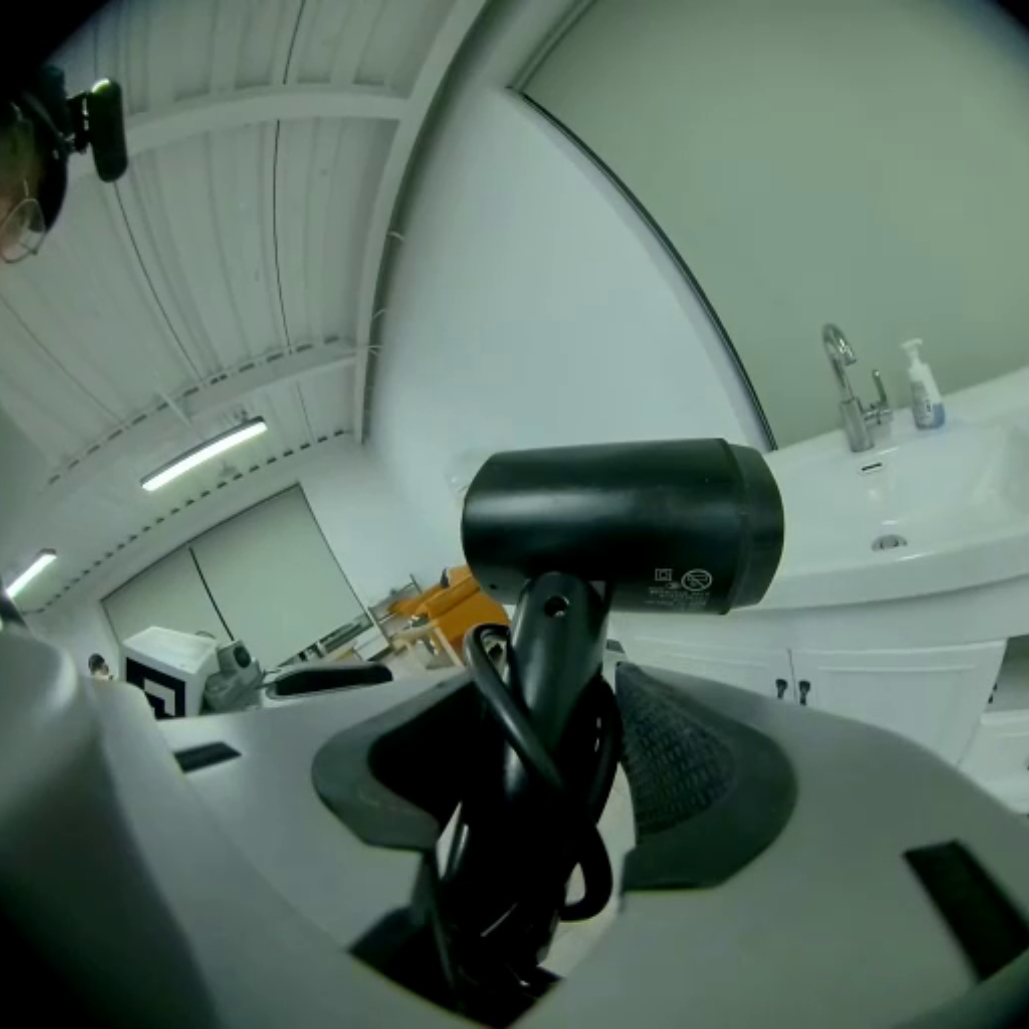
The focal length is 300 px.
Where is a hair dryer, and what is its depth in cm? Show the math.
Position in the image: (620, 525)
Opposite edges: (622, 443), (622, 609)
Apparent size = 609 − 443 = 166 px
Physical size ≈ 6.5 cm
Distance = focal length × physical size ÷ apparent size = 300 × 6.5 ÷ 166 = 11.7 cm
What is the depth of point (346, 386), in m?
2.810
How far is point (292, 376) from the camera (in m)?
1.925
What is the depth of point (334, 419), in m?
3.259
